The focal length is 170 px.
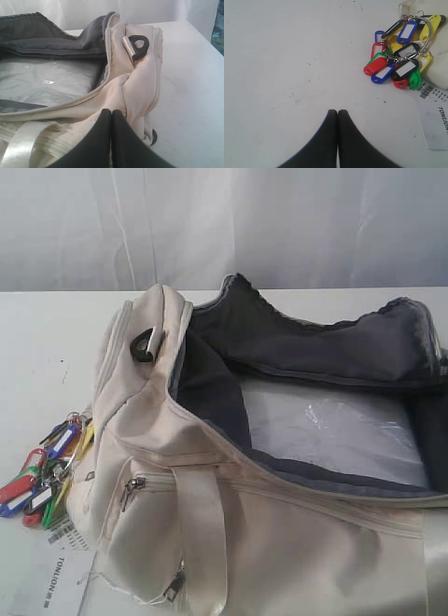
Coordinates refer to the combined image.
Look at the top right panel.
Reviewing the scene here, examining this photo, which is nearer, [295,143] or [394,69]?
[295,143]

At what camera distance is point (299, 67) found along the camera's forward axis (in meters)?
0.31

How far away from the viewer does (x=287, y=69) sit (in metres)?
0.31

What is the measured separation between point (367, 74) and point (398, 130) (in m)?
0.10

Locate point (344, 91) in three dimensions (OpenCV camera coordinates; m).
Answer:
(0.014, 0.024, 0.273)

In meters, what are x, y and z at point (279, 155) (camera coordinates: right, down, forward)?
(-0.068, 0.097, 0.213)

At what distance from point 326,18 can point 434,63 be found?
265 millimetres

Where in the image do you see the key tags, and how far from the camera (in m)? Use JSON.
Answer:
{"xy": [406, 68], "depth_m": 0.274}

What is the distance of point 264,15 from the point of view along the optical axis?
0.45 m

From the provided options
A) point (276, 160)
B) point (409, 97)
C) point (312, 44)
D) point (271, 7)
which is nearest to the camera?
point (276, 160)

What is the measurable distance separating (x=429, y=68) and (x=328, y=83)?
158 millimetres

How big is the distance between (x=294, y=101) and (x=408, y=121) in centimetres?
16.5

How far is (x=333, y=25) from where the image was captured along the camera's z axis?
0.40 metres

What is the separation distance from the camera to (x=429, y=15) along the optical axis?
298 mm

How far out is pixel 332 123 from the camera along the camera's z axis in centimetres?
9.5

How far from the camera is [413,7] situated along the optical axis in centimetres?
35.9

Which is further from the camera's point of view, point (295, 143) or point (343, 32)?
point (343, 32)

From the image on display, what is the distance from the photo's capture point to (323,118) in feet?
0.80
